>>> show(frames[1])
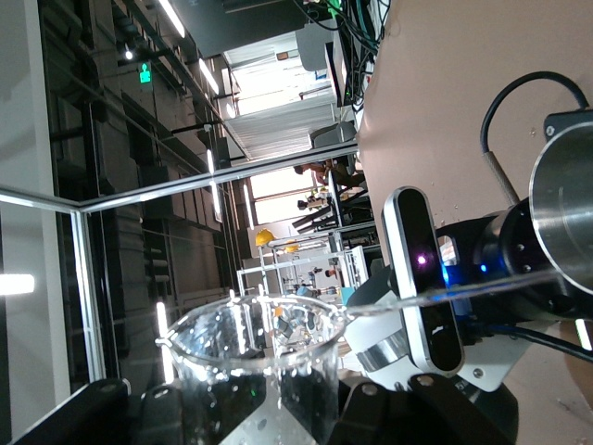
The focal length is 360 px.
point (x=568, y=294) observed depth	166 millimeters.
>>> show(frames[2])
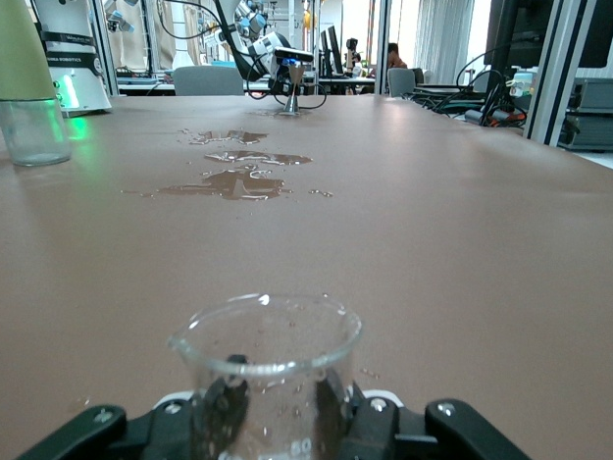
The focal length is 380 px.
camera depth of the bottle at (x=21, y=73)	470 millimeters.
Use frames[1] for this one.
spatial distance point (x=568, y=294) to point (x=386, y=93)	721 millimeters.
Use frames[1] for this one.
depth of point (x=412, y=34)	577 millimeters.
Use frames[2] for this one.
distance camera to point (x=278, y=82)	1032 millimeters.
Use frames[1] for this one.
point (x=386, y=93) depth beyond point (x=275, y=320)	672 millimeters.
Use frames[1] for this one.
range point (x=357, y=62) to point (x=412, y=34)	415 millimeters.
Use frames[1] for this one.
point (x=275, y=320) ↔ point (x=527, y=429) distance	492 millimeters.
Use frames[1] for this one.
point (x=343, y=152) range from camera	1366 millimeters.
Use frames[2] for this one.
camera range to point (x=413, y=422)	113 millimeters.
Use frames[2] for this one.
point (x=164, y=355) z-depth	185 millimeters.
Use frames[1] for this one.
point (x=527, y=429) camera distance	451 millimeters.
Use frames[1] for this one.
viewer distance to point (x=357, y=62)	970 millimeters.
